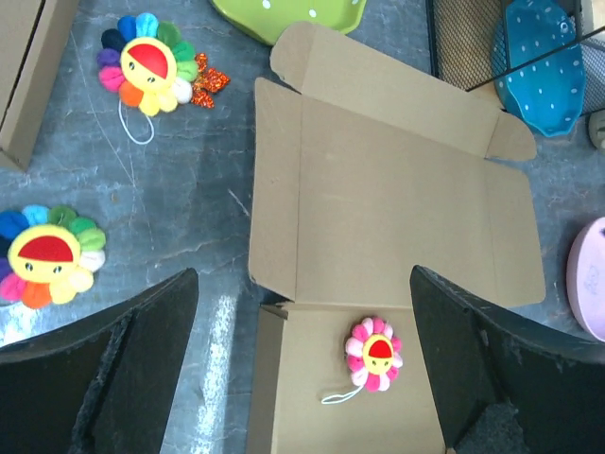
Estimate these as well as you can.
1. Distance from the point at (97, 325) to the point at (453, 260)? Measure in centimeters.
I'd say 35.2 cm.
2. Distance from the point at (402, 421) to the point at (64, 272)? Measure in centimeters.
I'd say 36.0 cm.
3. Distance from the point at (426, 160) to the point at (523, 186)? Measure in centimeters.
I'd say 14.8 cm.
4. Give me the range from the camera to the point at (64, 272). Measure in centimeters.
It's about 24.9 cm away.
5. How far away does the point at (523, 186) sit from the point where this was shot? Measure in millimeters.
444 mm.
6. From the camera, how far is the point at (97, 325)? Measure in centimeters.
Looks like 8.8 cm.
